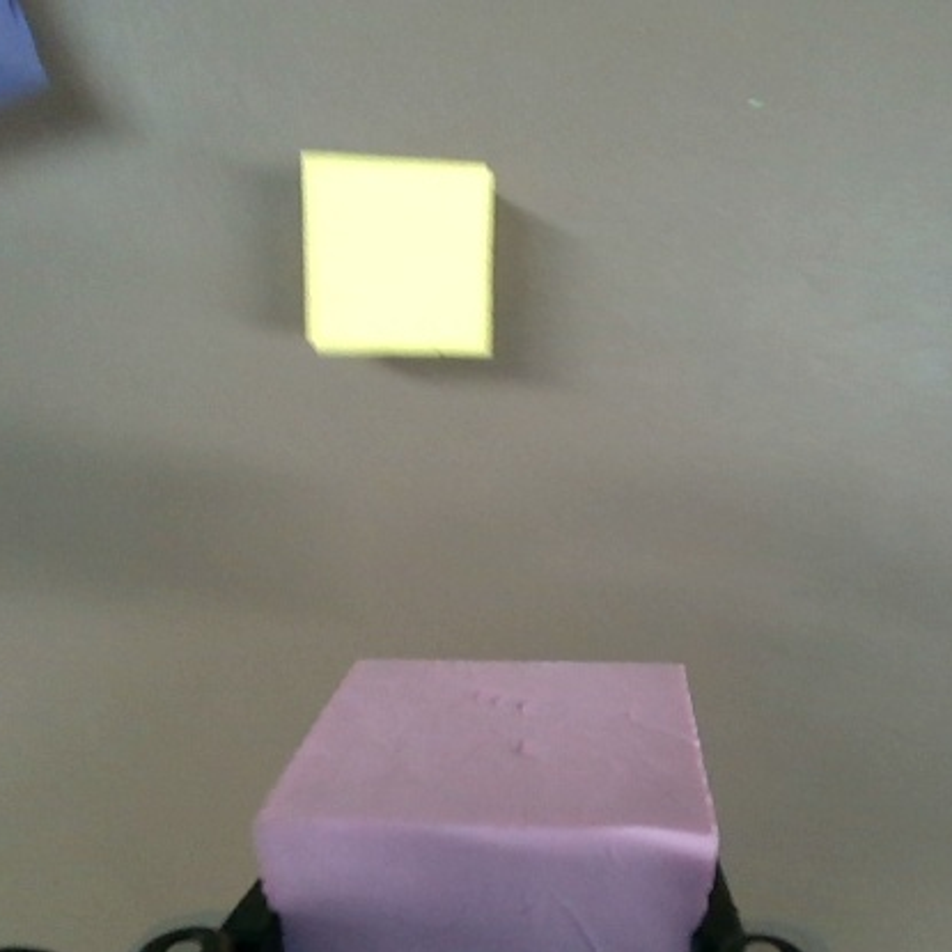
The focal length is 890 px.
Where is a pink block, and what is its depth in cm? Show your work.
Pixel: (487, 838)
Endpoints: (264, 880), (709, 880)
Size in pixels = 709 - 264 = 445 px
True size: about 6.2 cm
Depth = focal length * true size / size in pixels = 890 * 6.2 / 445 = 12.4 cm
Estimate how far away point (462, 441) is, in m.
0.378
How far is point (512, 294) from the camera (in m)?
0.362
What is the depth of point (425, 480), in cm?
38.2
